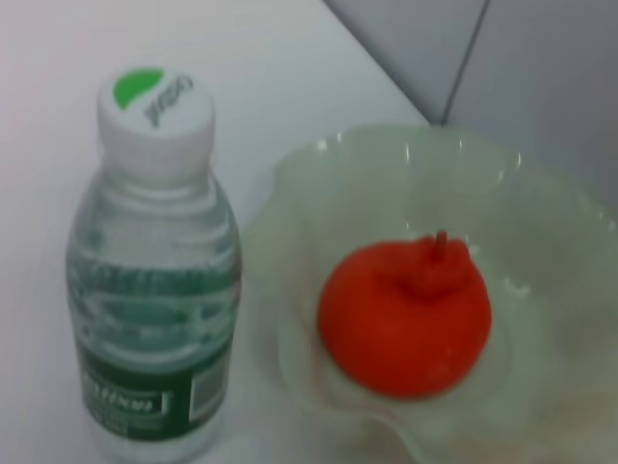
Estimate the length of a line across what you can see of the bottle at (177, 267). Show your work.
Physical span: about 5.7 cm
Opposite edges: (66, 267), (240, 267)
Span in pixels = 240 - 66 = 174 px
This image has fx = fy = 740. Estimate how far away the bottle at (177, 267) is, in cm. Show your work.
Depth = focal length * physical span / span in pixels = 740 * 5.7 / 174 = 24.2 cm
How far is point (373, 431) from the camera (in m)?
0.361
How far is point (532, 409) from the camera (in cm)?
37.7
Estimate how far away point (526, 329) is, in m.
0.416
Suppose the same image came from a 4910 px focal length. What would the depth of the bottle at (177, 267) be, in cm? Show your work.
Depth = focal length * physical span / span in pixels = 4910 * 5.7 / 174 = 160.8 cm
